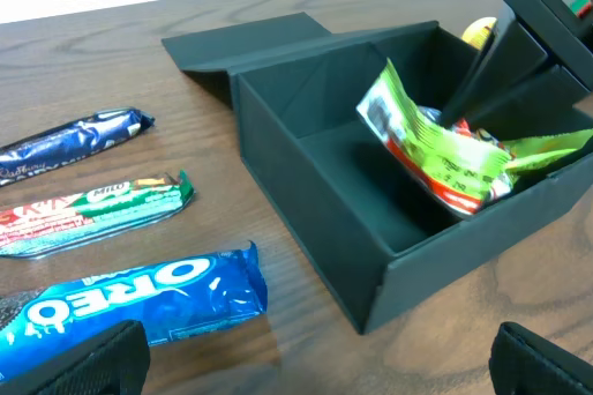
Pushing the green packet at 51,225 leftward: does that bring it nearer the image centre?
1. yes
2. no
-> 2. no
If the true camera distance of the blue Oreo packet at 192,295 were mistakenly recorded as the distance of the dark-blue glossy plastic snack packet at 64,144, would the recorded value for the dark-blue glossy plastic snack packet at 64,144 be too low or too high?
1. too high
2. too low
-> 2. too low
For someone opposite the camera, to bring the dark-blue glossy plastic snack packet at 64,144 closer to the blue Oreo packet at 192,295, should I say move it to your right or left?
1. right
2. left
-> 2. left
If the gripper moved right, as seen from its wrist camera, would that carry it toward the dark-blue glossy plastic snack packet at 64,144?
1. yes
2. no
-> 2. no
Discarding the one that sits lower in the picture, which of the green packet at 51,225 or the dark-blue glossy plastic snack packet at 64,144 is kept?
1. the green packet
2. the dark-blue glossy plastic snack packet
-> 2. the dark-blue glossy plastic snack packet
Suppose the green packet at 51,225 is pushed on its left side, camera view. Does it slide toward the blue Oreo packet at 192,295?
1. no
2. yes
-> 2. yes
